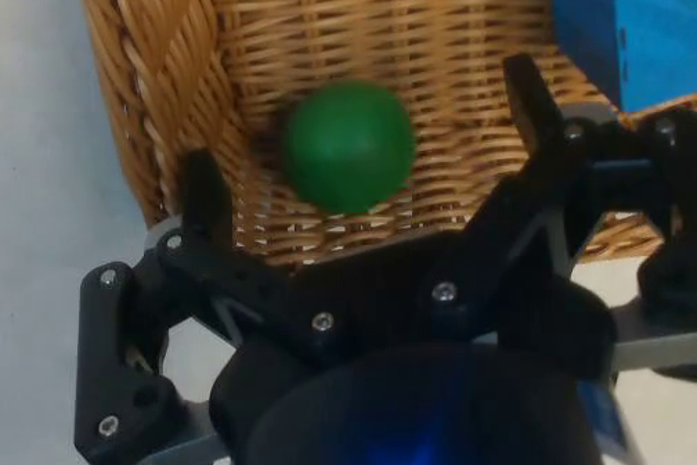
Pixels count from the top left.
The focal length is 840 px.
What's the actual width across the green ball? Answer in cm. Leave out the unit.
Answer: 4.4
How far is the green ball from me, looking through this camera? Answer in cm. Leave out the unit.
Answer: 26.2
